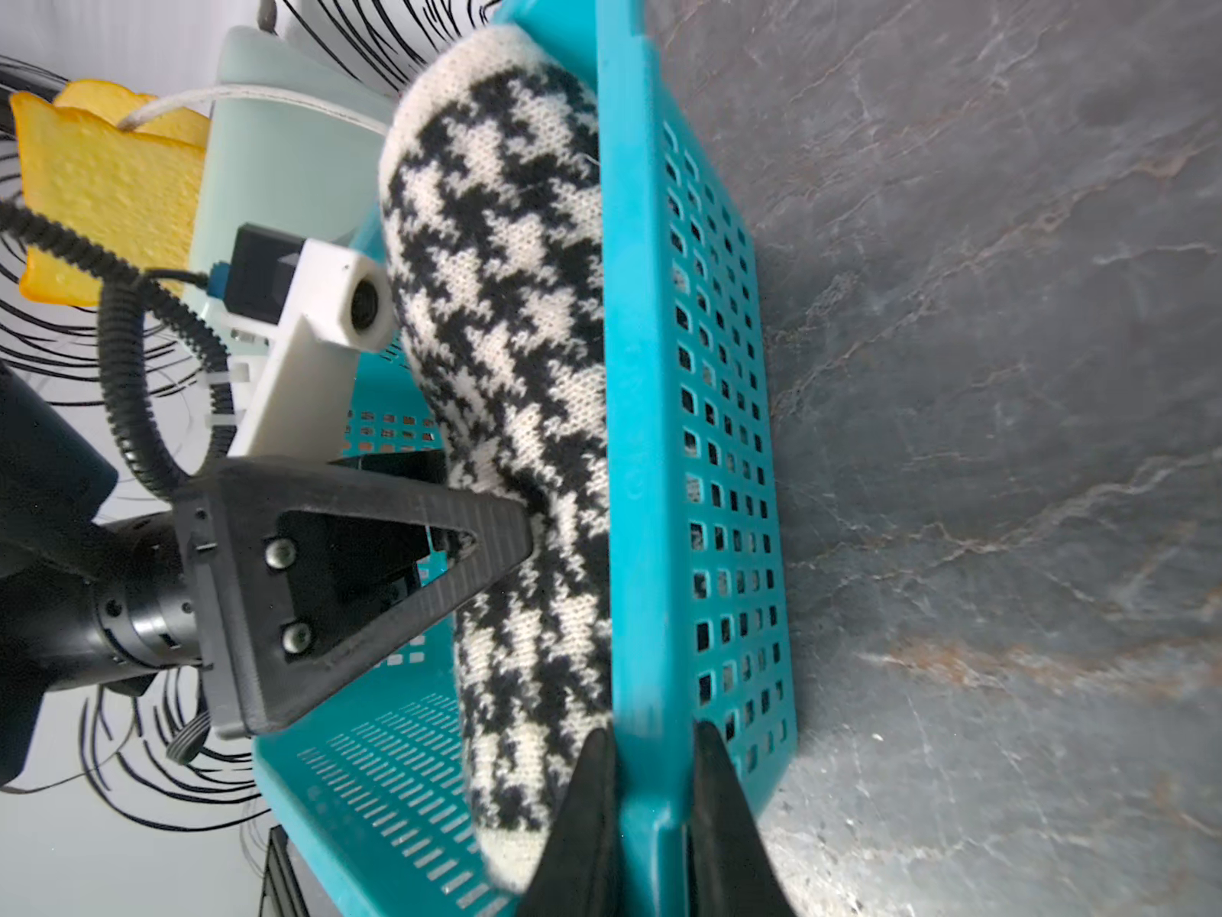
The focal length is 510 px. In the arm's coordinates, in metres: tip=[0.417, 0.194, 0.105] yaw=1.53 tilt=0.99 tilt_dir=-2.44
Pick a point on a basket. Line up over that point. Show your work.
Basket: pixel (358, 775)
Where the gripper would land: (877, 677)
Error right in the picture ≈ -0.157 m
Error up in the picture ≈ -0.041 m
Picture right, in the arm's axes = (cos(yaw), sin(yaw)) = (cos(1.53), sin(1.53)) = (0.041, 0.999)
Picture up, in the arm's axes = (-sin(yaw), cos(yaw)) = (-0.999, 0.041)
Move = error right × picture right + error up × picture up = -0.157 × (0.041, 0.999) + (-0.041) × (-0.999, 0.041) = (0.035, -0.159) m
Goal = tip + move = (0.417, 0.194) + (0.035, -0.159) = (0.452, 0.035) m
Length of the move = √(0.035² + (-0.159)²) = 0.163 m
Lined up before moving (within 0.02 m)? 0.163 ≥ 0.02, so no
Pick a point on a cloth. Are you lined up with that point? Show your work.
Cloth: pixel (491, 166)
Where the gripper would land: (877, 677)
Error right in the picture ≈ -0.053 m
Error up in the picture ≈ 0.137 m
Picture right, in the arm's axes = (cos(yaw), sin(yaw)) = (cos(1.53), sin(1.53)) = (0.041, 0.999)
Picture up, in the arm's axes = (-sin(yaw), cos(yaw)) = (-0.999, 0.041)
Move = error right × picture right + error up × picture up = -0.053 × (0.041, 0.999) + 0.137 × (-0.999, 0.041) = (-0.139, -0.047) m
Goal = tip + move = (0.417, 0.194) + (-0.139, -0.047) = (0.278, 0.147) m
Length of the move = √((-0.139)² + (-0.047)²) = 0.147 m
Lined up (within 0.02 m)? 0.147 ≥ 0.02, so no
